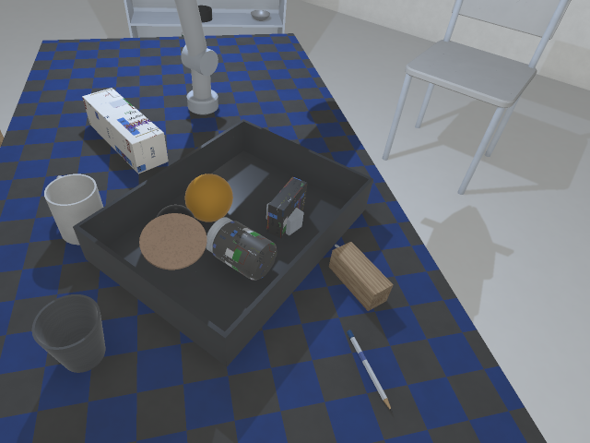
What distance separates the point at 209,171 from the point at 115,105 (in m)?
0.251

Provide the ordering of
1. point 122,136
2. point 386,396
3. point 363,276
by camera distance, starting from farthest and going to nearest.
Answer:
point 122,136, point 363,276, point 386,396

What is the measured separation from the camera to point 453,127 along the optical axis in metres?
2.329

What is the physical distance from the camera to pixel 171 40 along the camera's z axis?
1292 mm

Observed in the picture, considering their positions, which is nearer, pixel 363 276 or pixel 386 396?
pixel 386 396

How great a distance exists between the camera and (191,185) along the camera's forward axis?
705 mm

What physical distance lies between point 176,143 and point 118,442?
607mm

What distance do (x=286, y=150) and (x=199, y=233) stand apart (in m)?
0.279

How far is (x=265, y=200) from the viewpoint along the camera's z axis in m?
0.803

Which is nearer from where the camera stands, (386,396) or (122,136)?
(386,396)

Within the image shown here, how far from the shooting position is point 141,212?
72.4cm

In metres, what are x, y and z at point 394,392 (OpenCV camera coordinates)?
(0.130, 0.225, 0.563)

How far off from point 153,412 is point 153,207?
35.5cm

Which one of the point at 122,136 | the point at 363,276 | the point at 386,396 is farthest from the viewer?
the point at 122,136

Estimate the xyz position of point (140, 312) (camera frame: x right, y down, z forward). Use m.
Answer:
(-0.227, 0.133, 0.612)

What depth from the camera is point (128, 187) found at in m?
0.800

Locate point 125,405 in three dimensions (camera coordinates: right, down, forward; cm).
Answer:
(-21.0, 22.8, 51.8)

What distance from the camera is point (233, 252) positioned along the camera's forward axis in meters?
0.636

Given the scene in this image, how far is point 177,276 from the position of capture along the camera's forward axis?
2.165ft

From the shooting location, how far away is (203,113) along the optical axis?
3.276 feet

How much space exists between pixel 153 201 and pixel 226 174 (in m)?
0.167

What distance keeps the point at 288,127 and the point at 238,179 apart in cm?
22.7
